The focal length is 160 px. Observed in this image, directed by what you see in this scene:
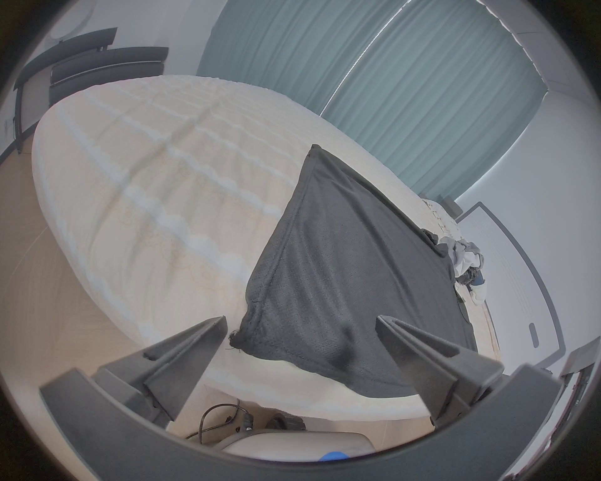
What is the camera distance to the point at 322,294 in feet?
0.457

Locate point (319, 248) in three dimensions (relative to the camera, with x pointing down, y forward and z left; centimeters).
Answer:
(0.9, 17.0, -2.1)

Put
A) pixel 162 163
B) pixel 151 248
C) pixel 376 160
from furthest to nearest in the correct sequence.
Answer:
1. pixel 376 160
2. pixel 162 163
3. pixel 151 248

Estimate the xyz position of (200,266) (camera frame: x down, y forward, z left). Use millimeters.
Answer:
(18, 105, 71)

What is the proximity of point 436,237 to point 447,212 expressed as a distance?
137.1 centimetres

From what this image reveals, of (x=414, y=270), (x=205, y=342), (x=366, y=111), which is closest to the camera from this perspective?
(x=205, y=342)

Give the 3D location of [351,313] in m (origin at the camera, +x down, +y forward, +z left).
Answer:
(0.069, 0.142, -0.049)

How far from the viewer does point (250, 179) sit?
0.187 metres

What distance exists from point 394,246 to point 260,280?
10.59 inches

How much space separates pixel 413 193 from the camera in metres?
1.144

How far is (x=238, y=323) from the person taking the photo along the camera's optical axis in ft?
0.322

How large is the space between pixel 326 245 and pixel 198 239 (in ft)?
0.414

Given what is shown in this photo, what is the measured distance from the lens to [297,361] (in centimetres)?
10.0

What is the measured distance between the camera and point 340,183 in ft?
1.017

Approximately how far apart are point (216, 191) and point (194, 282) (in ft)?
0.314

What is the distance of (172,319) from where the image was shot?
3.17 inches

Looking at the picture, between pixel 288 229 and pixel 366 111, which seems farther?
pixel 366 111

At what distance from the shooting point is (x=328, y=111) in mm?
1280

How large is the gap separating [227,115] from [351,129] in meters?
1.475

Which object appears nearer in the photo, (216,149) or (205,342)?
(205,342)

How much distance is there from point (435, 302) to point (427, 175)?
1.742 m

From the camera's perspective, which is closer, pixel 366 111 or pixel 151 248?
pixel 151 248

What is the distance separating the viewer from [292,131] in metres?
0.407
